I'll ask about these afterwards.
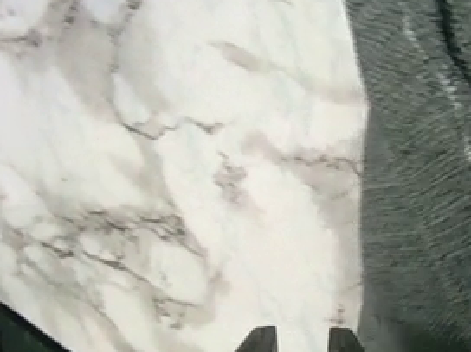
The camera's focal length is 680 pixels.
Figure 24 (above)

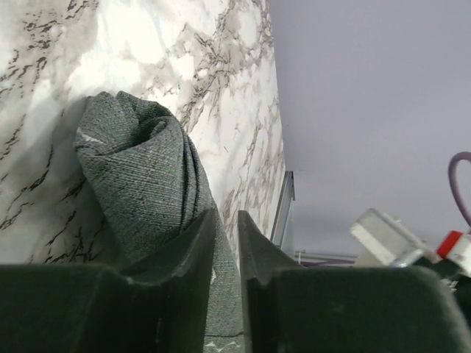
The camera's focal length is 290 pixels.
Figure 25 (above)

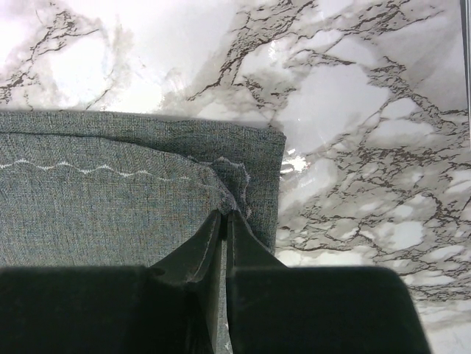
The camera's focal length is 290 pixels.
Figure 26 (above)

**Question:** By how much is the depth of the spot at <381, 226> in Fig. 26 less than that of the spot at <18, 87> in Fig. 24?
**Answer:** 5.1 inches

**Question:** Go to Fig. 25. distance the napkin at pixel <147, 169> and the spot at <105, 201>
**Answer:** 0.7 inches

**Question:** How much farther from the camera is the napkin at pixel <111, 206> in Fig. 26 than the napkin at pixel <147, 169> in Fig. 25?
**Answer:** 2.5 inches

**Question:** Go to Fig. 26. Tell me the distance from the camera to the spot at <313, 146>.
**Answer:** 6.2 inches

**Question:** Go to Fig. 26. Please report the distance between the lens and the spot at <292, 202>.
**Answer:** 6.7 inches

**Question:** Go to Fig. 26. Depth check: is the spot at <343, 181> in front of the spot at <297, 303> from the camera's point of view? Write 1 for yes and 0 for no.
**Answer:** 0

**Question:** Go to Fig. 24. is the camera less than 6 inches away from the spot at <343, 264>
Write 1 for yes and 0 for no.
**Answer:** 0

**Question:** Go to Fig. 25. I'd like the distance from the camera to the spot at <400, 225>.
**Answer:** 6.9 inches

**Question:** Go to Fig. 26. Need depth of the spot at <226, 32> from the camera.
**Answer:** 5.4 inches

